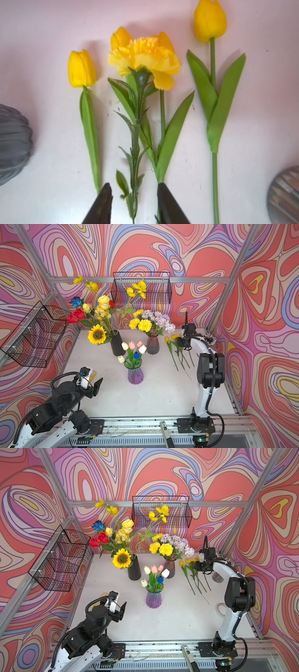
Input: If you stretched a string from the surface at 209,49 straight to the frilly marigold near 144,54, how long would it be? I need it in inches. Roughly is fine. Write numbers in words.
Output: four inches
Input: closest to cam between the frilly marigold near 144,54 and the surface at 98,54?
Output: the frilly marigold near 144,54
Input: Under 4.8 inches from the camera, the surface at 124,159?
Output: no
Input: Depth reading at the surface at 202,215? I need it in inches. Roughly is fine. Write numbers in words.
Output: seven inches
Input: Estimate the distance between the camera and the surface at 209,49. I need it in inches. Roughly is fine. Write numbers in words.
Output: eight inches
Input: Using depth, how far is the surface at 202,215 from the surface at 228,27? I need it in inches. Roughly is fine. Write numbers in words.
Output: nine inches
